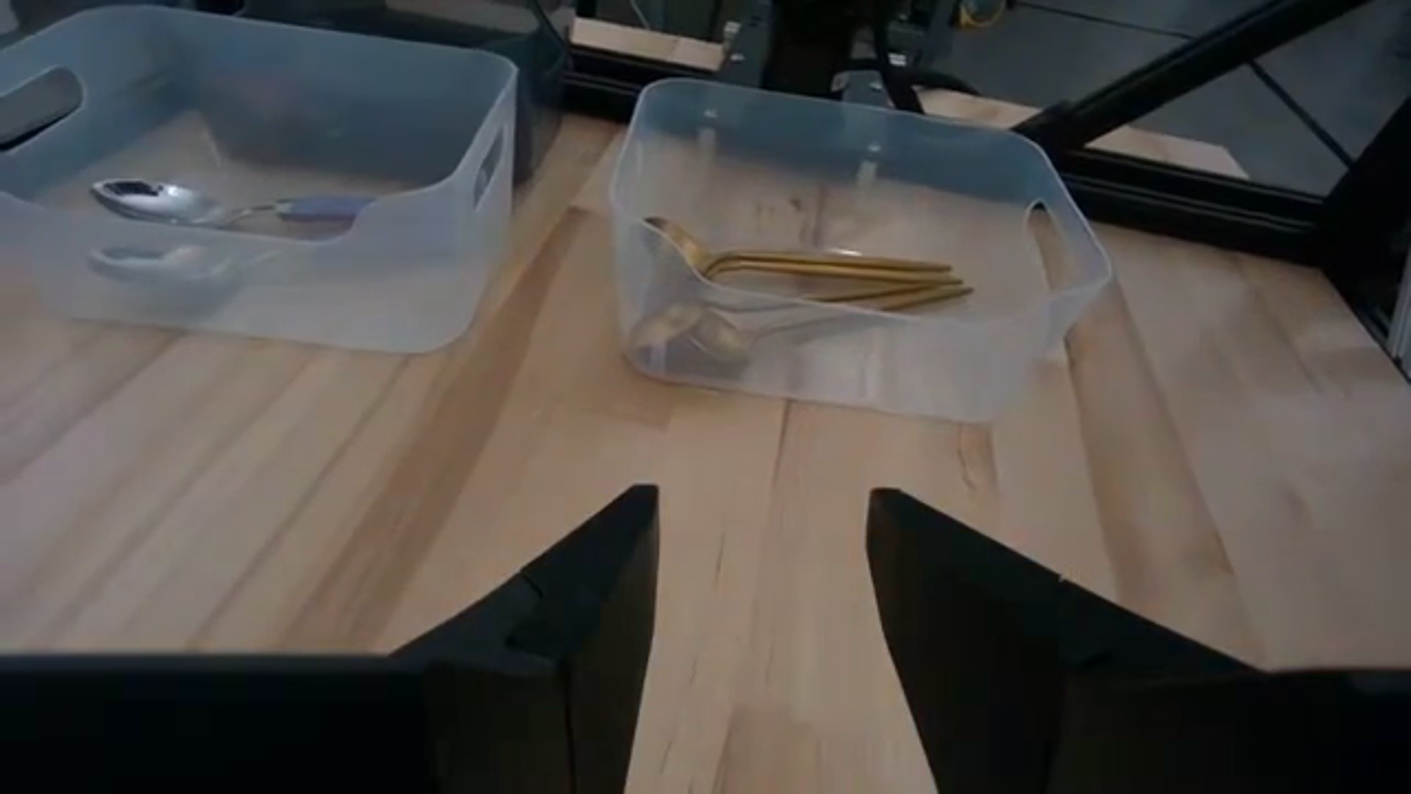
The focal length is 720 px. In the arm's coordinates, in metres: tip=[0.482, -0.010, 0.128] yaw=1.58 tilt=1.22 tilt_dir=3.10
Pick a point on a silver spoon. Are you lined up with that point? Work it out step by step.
Silver spoon: at (164, 204)
Going straight down, the gripper lands: below the image
Error right in the image ≈ -0.251 m
Error up in the image ≈ 0.234 m
Image right, in the arm's axes = (cos(yaw), sin(yaw)) = (cos(1.58), sin(1.58)) = (-0.009, 1.000)
Image up, in the arm's axes = (-sin(yaw), cos(yaw)) = (-1.000, -0.009)
Move = error right × image right + error up × image up = -0.251 × (-0.009, 1.000) + 0.234 × (-1.000, -0.009) = (-0.232, -0.253) m
Goal = tip + move = (0.482, -0.010) + (-0.232, -0.253) = (0.250, -0.263) m
Length of the move = √((-0.232)² + (-0.253)²) = 0.343 m
Lined up (within 0.02 m)? 0.343 ≥ 0.02, so no
